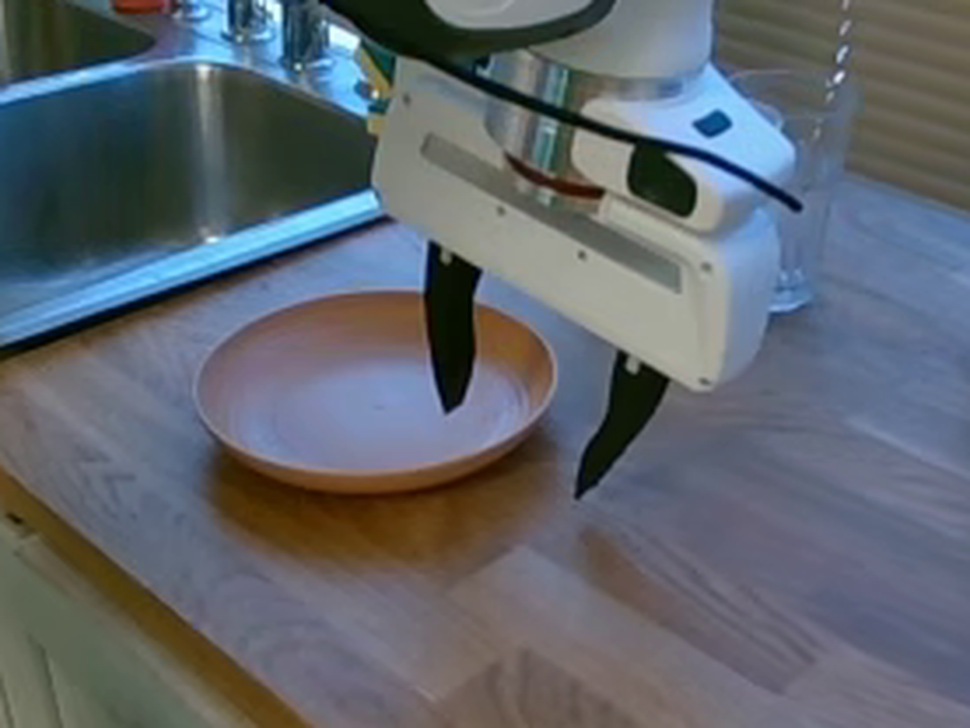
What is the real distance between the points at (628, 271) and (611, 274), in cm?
1.0
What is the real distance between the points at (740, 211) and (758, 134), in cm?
4.2
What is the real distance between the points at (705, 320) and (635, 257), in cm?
4.1
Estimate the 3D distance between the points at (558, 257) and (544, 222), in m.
0.016
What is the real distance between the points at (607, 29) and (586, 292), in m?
0.123
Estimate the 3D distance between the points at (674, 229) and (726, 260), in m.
0.024
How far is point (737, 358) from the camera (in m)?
0.567
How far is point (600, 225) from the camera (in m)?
0.579
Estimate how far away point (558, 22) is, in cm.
47.4
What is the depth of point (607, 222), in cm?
57.6
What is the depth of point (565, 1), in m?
0.470
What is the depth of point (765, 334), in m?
0.581
